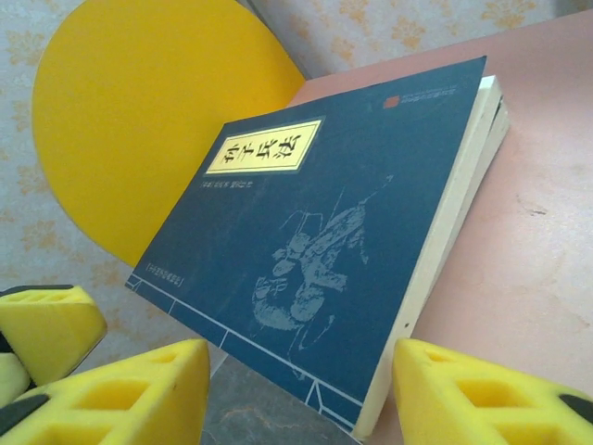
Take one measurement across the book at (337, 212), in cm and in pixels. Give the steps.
Physical span ≈ 13.2 cm
Endpoints: (244, 363), (426, 71)
Span in pixels = √((426 − 244)² + (363 − 71)²) = 344 px
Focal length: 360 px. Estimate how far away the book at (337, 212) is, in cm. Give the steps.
Distance from the camera = focal length × physical span ÷ span in pixels = 360 × 13.2 ÷ 344 = 13.8 cm
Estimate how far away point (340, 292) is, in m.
0.118
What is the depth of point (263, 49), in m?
0.275
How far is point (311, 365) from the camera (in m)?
0.112
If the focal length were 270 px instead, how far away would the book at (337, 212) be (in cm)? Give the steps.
Distance from the camera = focal length × physical span ÷ span in pixels = 270 × 13.2 ÷ 344 = 10.4 cm
